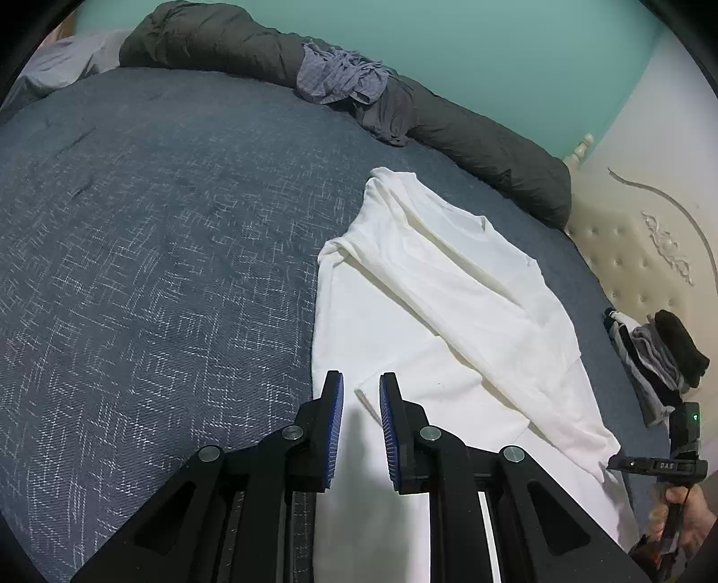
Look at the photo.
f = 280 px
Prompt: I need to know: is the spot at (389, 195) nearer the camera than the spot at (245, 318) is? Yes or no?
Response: no

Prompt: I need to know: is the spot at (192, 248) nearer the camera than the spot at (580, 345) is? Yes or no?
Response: yes

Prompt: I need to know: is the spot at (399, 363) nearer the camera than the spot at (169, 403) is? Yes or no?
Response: no

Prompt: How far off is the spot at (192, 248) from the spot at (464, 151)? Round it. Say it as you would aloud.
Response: eighty-eight centimetres

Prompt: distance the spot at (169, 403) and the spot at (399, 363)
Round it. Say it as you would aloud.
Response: fourteen centimetres

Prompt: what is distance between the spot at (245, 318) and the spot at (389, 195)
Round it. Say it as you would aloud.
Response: twenty-three centimetres

